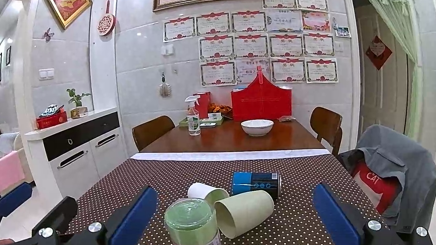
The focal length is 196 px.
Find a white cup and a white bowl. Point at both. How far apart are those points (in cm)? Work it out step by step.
White cup: at (207, 193), depth ≈ 38.1 cm
White bowl: at (257, 127), depth ≈ 94.3 cm
Difference in the image plane ≈ 21.8 cm
Depth difference = 94.3 - 38.1 = 56.2 cm
Straight-line distance = sqrt(difference in the image plane^2 + depth difference^2) = sqrt(21.8^2 + 56.2^2) = 60.3 cm
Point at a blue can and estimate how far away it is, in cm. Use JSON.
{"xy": [256, 183], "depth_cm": 43.5}
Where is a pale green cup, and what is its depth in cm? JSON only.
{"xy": [245, 214], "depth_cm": 32.2}
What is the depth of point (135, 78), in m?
1.52
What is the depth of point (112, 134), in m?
1.49
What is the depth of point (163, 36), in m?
1.42
